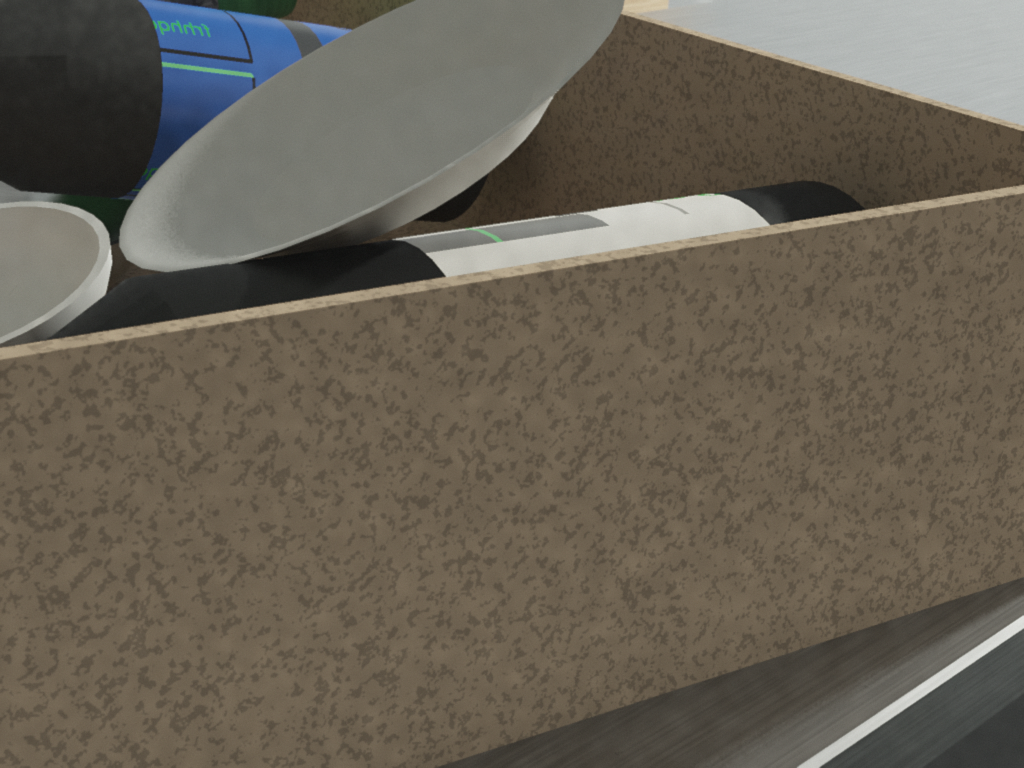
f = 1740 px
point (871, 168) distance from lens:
57.9 centimeters
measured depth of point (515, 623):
41.0 centimeters
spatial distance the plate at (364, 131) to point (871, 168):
16.8 centimeters
